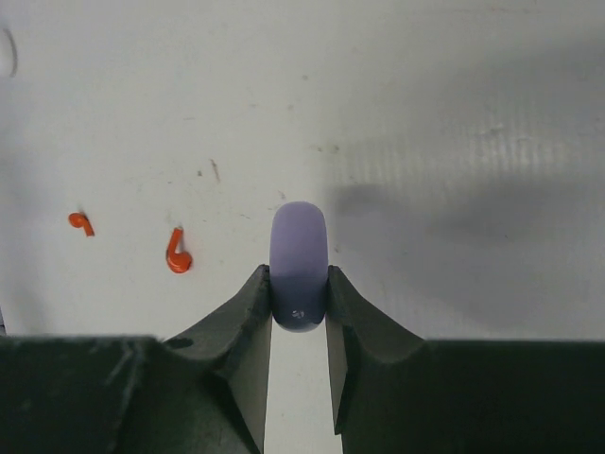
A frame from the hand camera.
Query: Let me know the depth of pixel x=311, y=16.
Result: Pixel x=311, y=16 sits about 17.5 centimeters away.
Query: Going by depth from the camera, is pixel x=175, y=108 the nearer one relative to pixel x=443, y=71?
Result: No.
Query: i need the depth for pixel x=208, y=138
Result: 23.4 centimeters or so.
